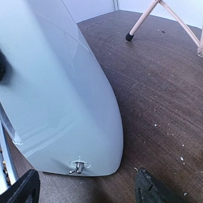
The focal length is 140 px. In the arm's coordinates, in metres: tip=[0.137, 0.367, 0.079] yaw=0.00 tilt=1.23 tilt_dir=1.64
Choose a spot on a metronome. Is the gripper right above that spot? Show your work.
Metronome: pixel (52, 84)
Spot straight below the gripper: (99, 192)
Error right in the picture: about -0.005 m
Error up in the picture: about 0.032 m
Picture right, in the arm's axes = (cos(yaw), sin(yaw)) = (cos(0.00), sin(0.00)) = (1.000, 0.000)
Picture up, in the arm's axes = (-sin(yaw), cos(yaw)) = (0.000, 1.000)
Move = error right * picture right + error up * picture up = -0.005 * (1.000, 0.000) + 0.032 * (0.000, 1.000) = (-0.005, 0.032) m
Target = tip + move = (0.137, 0.367) + (-0.005, 0.032) = (0.132, 0.399) m
Length of the move = sqrt((-0.005)^2 + 0.032^2) = 0.032 m
Lined up (within 0.02 m)? 0.032 >= 0.02, so no
